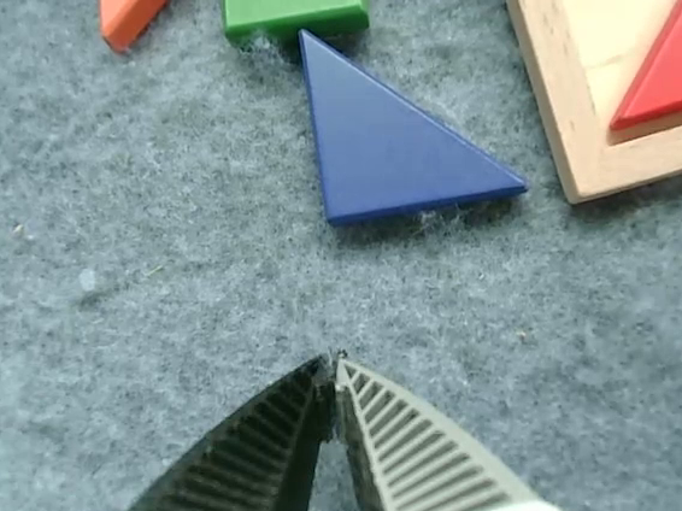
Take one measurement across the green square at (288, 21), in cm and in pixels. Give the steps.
Real span ≈ 3.5 cm
Endpoints: (224, 21), (368, 21)
Span in pixels = 368 - 224 = 144 px
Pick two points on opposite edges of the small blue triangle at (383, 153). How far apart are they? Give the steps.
Real span ≈ 3.3 cm
Endpoints: (335, 224), (415, 107)
Span in pixels = √((415 - 335)² + (224 - 107)²) = 142 px
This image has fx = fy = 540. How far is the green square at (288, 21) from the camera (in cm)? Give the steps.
Depth = focal length × real span / span in pixels = 540 × 3.5 / 144 = 13.1 cm
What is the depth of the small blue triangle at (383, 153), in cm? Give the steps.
Depth = focal length × real span / span in pixels = 540 × 3.3 / 142 = 12.5 cm
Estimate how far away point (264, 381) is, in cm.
13.7
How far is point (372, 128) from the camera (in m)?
0.127
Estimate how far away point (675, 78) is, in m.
0.121
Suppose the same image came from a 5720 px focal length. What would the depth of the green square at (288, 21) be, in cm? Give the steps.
Depth = focal length × real span / span in pixels = 5720 × 3.5 / 144 = 139.0 cm
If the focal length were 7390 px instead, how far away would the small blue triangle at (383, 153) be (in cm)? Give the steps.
Depth = focal length × real span / span in pixels = 7390 × 3.3 / 142 = 171.7 cm
